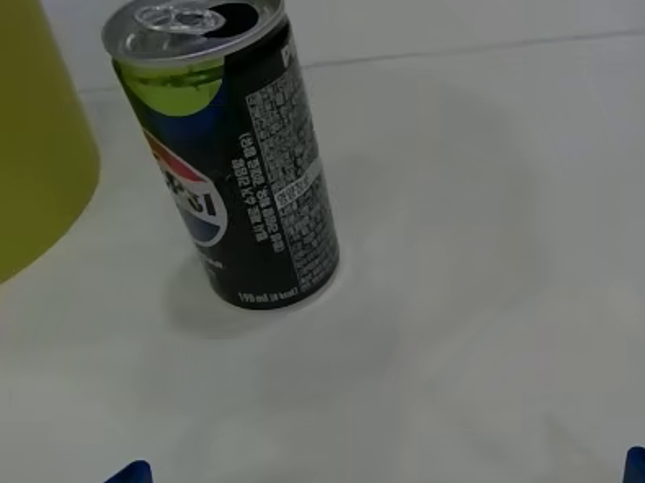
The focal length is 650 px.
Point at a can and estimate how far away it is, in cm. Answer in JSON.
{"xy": [231, 147], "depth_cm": 18.5}
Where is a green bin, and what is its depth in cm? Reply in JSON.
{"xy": [33, 124], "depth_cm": 25.6}
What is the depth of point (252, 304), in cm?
23.5
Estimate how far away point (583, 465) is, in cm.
18.6
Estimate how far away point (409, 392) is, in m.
0.209
